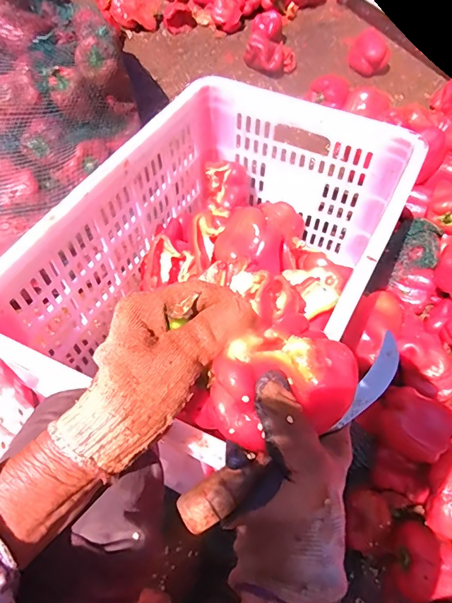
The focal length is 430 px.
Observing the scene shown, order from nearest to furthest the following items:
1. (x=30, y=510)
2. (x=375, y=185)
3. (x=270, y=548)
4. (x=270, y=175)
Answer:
(x=30, y=510) < (x=270, y=548) < (x=375, y=185) < (x=270, y=175)

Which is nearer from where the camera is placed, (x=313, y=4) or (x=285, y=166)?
(x=285, y=166)

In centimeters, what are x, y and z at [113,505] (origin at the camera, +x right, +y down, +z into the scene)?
(-7.3, 13.2, 27.7)

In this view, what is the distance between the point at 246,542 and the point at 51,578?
11.6cm

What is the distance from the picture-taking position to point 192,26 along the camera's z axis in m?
1.178

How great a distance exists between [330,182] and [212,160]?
0.212 m

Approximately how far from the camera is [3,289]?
0.466m

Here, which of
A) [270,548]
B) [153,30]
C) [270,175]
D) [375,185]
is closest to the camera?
[270,548]

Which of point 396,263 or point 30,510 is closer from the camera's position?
point 30,510

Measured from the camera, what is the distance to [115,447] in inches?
9.28

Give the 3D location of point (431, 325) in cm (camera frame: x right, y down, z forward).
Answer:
(35.5, 4.1, 74.3)

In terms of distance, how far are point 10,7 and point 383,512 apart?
41.14 inches

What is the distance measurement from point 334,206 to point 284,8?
82.2 cm

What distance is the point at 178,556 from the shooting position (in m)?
0.577

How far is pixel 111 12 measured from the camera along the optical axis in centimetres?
115.4

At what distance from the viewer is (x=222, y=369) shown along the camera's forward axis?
254 millimetres

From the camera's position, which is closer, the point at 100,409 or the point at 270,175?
the point at 100,409

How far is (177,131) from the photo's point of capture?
0.631 metres

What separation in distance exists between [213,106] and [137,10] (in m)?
0.704

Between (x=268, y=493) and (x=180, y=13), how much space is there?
1301 mm

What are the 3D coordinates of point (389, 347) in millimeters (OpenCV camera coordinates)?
(112, 31, 293)

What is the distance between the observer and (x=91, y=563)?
266 mm

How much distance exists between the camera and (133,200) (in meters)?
0.619
